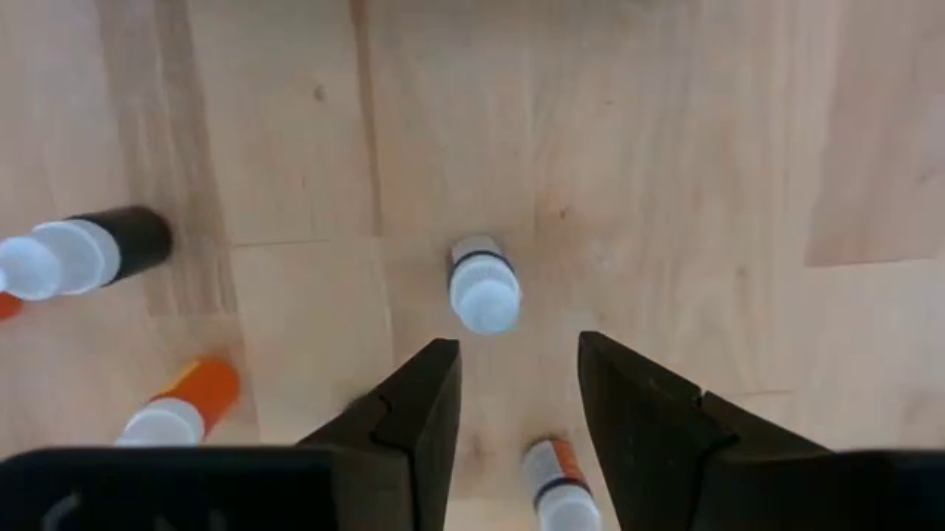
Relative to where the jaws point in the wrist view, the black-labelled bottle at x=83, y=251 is 2 cm up.
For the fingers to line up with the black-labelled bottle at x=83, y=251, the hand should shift 10 cm to the left.
